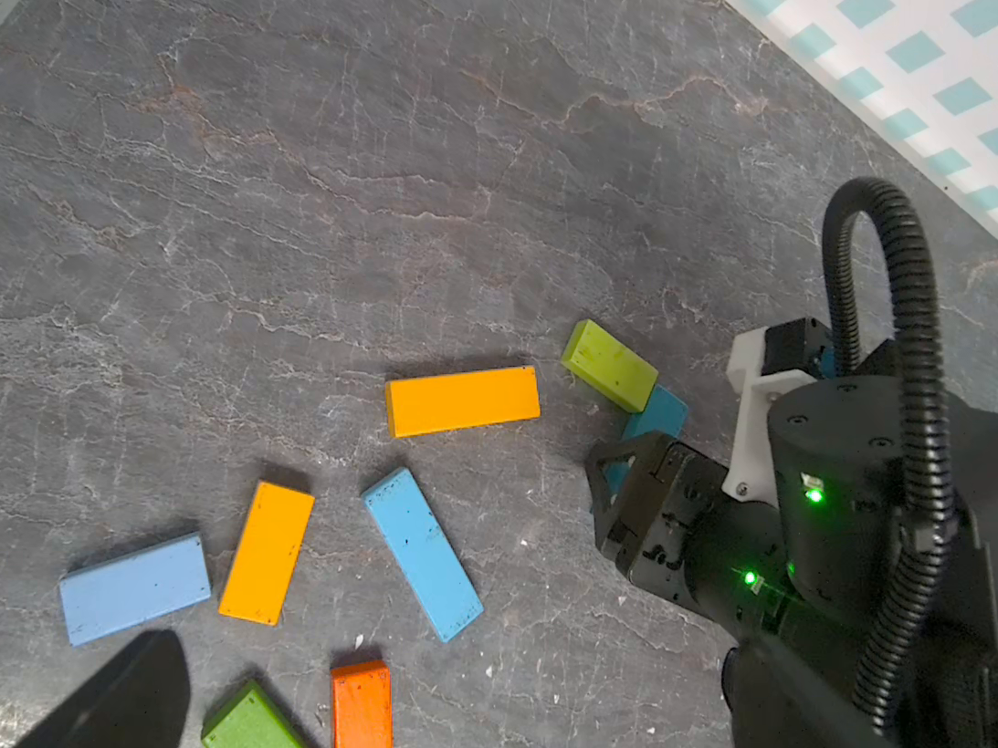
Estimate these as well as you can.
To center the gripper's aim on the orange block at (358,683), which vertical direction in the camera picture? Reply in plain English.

Per the wrist feed, pointing the jaws at the orange block at (358,683) needs a move down.

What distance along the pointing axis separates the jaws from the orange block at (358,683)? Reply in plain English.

Only counting the approach direction, the orange block at (358,683) is forward of the fingertip plane by 13.8 cm.

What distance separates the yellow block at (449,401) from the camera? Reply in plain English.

Relative to the camera, the yellow block at (449,401) sits at a depth of 34.8 cm.

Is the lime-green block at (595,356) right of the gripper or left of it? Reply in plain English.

To reach the lime-green block at (595,356), the hand has to go right.

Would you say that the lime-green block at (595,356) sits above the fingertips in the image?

Yes.

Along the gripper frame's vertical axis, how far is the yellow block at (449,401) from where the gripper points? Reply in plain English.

The up/down offset of the yellow block at (449,401) from the tool axis, in gripper coordinates, is 10.6 cm down.

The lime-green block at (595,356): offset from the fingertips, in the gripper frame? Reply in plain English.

Using the gripper's own axes, the move from the fingertips to the lime-green block at (595,356) is 8.9 cm right, 10.3 cm down and 27.3 cm forward.

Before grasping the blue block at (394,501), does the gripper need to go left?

Yes.

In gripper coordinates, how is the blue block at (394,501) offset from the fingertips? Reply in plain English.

The fingertips will meet the blue block at (394,501) after a gripper-frame move of 3.2 cm left, 14.1 cm down and 19.1 cm forward.

